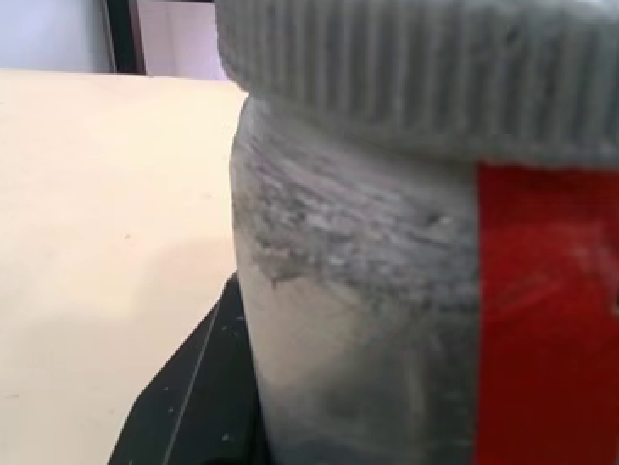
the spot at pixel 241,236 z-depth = 2.4 inches.
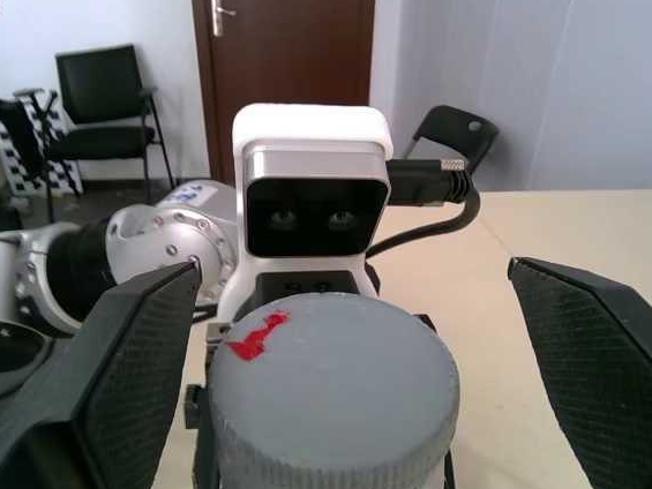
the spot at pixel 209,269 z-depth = 9.1 inches.
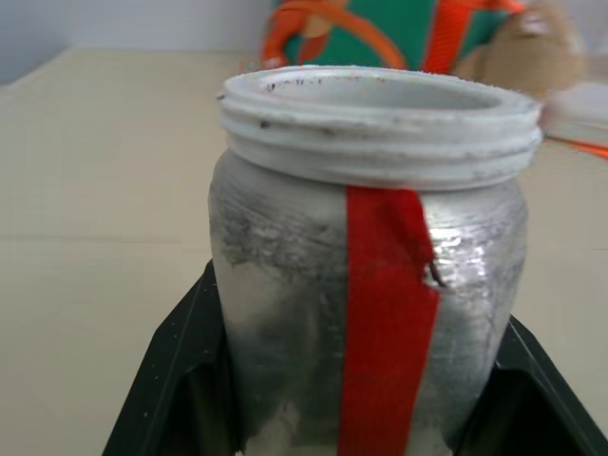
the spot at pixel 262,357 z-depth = 2.3 inches.
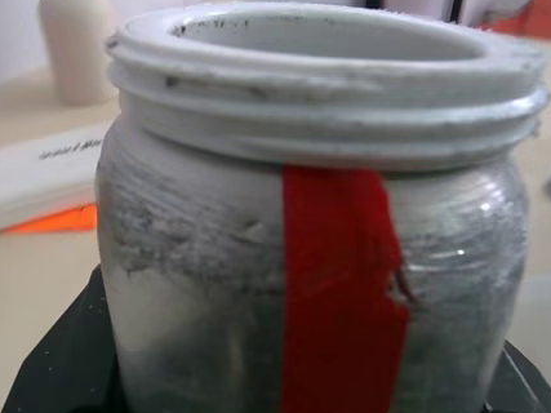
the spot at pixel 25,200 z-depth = 15.0 inches.
